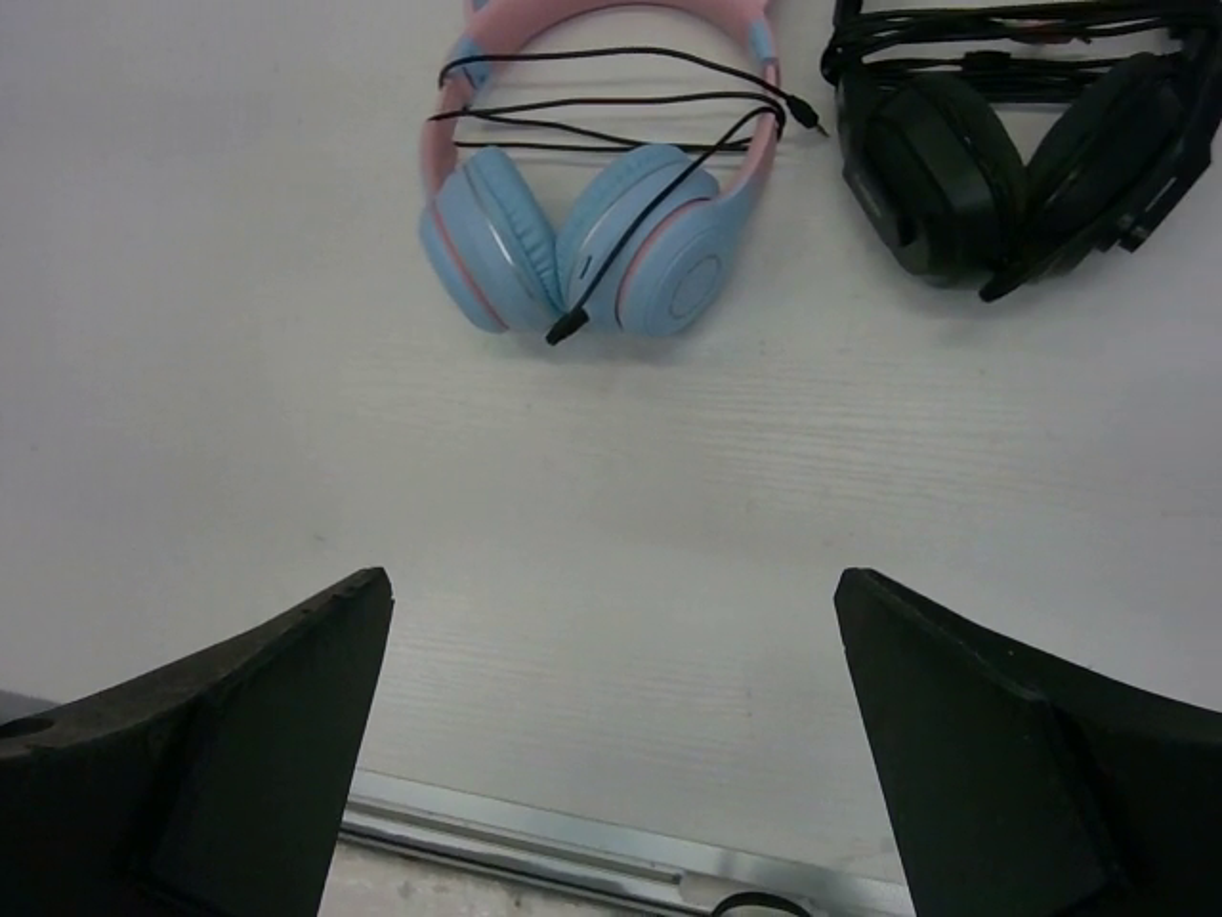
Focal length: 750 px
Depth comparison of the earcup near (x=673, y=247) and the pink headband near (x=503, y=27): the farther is the pink headband.
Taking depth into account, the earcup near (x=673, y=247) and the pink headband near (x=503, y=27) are 18.3 centimetres apart.
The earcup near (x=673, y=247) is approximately 7.7 centimetres in width.
